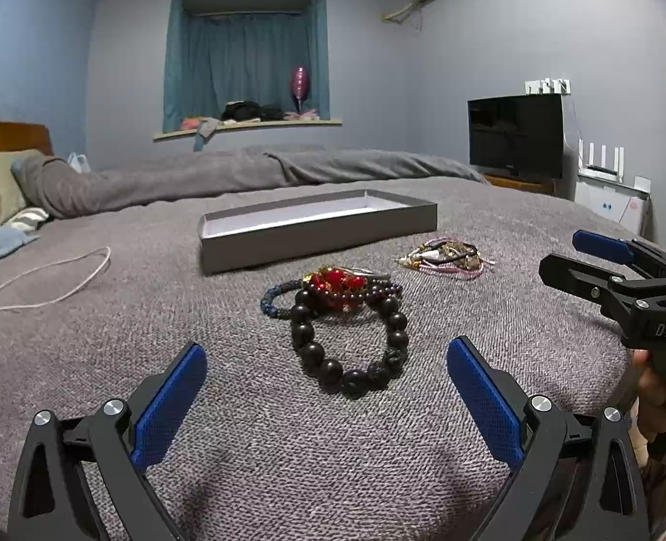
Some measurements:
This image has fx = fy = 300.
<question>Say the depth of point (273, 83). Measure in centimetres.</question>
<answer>about 259.1 centimetres</answer>
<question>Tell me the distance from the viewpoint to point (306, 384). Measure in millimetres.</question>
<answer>about 162 millimetres</answer>
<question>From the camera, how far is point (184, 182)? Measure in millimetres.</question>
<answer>about 836 millimetres</answer>
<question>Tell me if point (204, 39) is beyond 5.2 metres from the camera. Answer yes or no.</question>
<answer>no</answer>
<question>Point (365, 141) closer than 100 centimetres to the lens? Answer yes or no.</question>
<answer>no</answer>
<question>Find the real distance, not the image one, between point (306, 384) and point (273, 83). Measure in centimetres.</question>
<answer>about 320.1 centimetres</answer>
